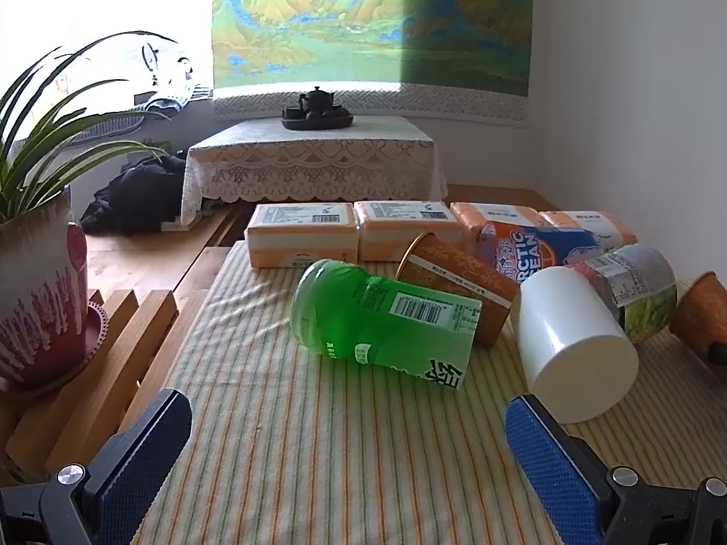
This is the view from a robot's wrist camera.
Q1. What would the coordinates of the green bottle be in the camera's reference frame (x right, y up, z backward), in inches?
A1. (0.8, -1.0, -8.9)

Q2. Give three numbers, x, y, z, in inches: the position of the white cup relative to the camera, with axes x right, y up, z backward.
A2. (4.9, -1.5, -7.1)

